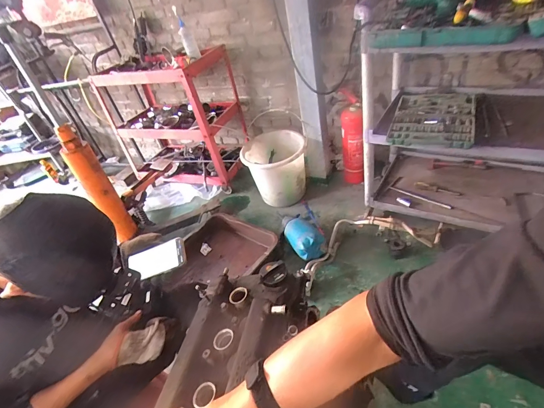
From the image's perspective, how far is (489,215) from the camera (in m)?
1.190

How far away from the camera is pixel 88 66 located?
182.0cm

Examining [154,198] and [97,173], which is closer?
[97,173]

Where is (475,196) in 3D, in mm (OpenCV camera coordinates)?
(814, -31, 1259)

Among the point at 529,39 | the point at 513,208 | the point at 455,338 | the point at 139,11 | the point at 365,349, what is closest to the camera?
the point at 455,338

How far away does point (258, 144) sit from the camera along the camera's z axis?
5.095 feet

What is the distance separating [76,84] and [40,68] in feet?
1.687

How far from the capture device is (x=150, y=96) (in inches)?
73.81

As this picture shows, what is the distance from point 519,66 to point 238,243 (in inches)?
56.11

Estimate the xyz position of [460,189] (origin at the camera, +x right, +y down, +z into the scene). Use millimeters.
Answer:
(774, -59, 1293)

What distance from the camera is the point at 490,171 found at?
4.368 feet

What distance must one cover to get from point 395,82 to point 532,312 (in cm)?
149.2

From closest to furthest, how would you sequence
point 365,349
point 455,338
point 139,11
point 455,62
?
1. point 455,338
2. point 365,349
3. point 455,62
4. point 139,11

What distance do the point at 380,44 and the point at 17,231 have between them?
3.434 ft

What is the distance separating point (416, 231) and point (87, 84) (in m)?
1.727

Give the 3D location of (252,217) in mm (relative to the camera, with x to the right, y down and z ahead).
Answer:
(-102, 68, 1611)

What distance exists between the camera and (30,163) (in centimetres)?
205.8

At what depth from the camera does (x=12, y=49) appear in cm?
101.6

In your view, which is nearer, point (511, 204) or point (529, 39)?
point (529, 39)

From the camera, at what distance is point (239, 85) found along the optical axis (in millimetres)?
1709

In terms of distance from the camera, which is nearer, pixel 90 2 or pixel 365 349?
pixel 365 349

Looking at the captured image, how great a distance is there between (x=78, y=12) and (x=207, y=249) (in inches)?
52.72

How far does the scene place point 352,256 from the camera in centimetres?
135.2
